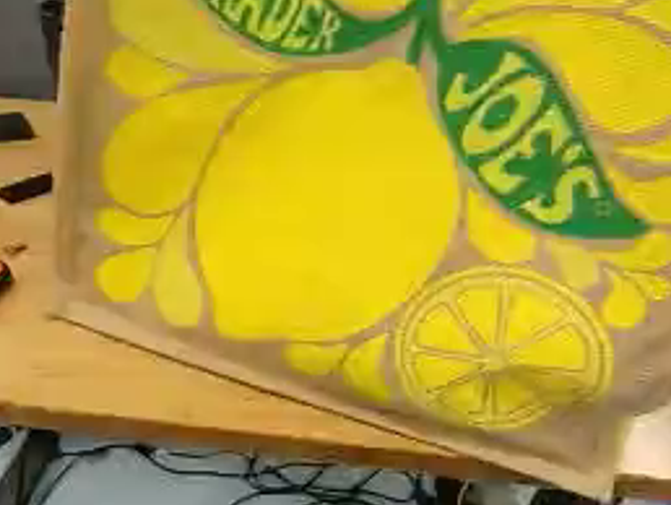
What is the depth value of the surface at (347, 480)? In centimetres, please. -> Approximately 120.8cm.
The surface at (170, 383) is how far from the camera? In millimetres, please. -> Around 432mm.
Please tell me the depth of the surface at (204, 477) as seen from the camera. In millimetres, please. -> Roughly 1152mm from the viewpoint.
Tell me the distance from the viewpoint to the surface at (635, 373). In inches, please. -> The surface at (635, 373) sits about 14.6in away.
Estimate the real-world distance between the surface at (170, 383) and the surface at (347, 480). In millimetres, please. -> Straight line: 867mm.
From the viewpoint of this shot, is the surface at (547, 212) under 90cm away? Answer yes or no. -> Yes
